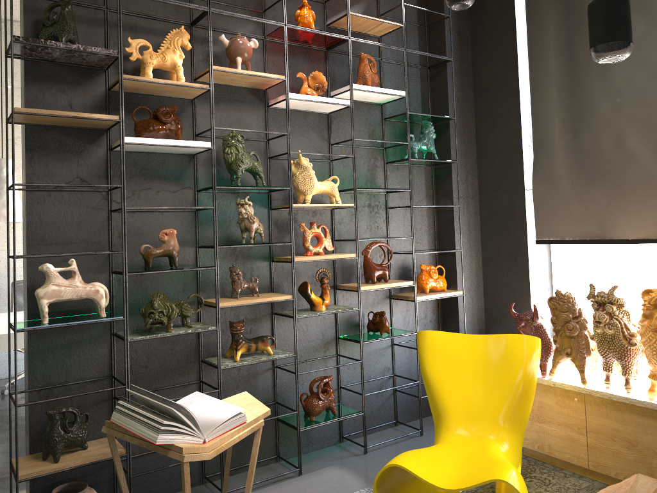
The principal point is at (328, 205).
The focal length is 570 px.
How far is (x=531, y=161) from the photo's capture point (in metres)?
4.28

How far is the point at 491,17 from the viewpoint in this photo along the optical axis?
4.46 metres

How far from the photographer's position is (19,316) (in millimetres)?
2894

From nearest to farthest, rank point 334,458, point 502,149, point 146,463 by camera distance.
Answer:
point 146,463, point 334,458, point 502,149

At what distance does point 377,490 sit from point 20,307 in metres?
1.98

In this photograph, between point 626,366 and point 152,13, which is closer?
point 626,366

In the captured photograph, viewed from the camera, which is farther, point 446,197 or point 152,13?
point 446,197

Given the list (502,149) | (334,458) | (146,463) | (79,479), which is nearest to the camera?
(79,479)

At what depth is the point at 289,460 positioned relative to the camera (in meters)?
3.63

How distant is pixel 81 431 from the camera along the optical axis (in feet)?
9.25

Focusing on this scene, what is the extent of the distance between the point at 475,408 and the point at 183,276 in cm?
177

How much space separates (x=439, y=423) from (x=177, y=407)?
1.37 meters

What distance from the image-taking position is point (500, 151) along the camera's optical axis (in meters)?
4.40

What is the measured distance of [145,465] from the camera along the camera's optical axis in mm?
3143

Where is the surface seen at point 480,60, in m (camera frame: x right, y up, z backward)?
(1.22, 1.17, -4.56)

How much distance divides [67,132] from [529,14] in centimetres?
327

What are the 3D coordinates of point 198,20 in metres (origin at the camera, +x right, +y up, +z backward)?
(-0.77, 1.09, -3.35)

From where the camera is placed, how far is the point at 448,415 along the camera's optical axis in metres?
2.92

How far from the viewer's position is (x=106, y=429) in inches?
103

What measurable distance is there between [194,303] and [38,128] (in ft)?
4.19

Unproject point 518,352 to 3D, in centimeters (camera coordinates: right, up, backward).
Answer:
(96, -74, -286)

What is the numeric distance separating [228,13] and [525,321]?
2535mm

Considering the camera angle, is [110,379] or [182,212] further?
[182,212]
